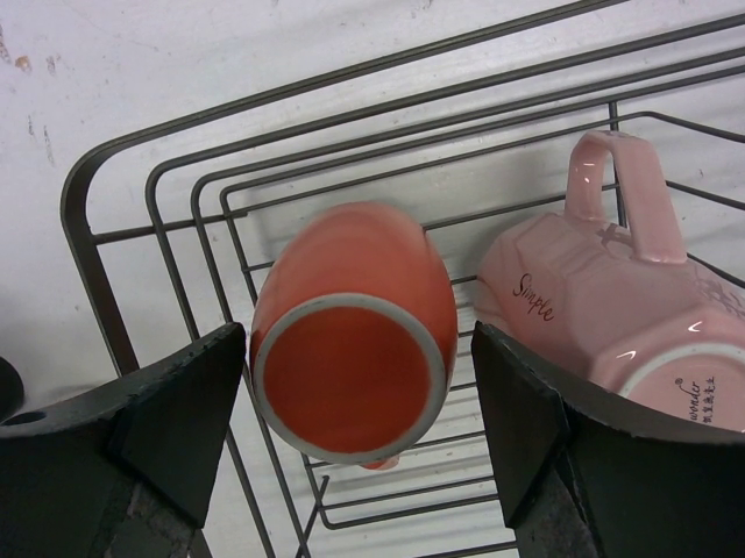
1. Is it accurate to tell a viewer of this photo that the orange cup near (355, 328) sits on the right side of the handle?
No.
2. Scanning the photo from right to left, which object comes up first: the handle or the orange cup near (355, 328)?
The handle.
